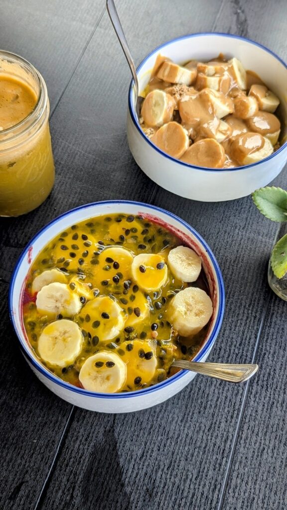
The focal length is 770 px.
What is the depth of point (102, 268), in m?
0.592
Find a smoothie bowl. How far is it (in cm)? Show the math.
Position in the image: (116, 305)
Edges: (35, 372), (198, 234)
Apparent size = √((198 - 35)² + (372 - 234)²) = 214 px
Physical size ≈ 15.8 cm
Distance = focal length × physical size / apparent size = 770 × 15.8 / 214 = 56.9 cm
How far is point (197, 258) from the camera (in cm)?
59.0
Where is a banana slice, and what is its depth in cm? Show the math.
Position in the image: (190, 311)
Edges: (181, 334), (199, 289)
Apparent size = √((199 - 181)² + (334 - 289)²) = 48 px
Physical size ≈ 3.7 cm
Distance = focal length × physical size / apparent size = 770 × 3.7 / 48 = 59.4 cm
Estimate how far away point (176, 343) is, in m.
0.569
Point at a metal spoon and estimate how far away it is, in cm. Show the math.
Position in the image: (219, 369)
Edges: (172, 364), (255, 373)
Apparent size = √((255 - 172)² + (373 - 364)²) = 83 px
Physical size ≈ 5.4 cm
Distance = focal length × physical size / apparent size = 770 × 5.4 / 83 = 50.1 cm
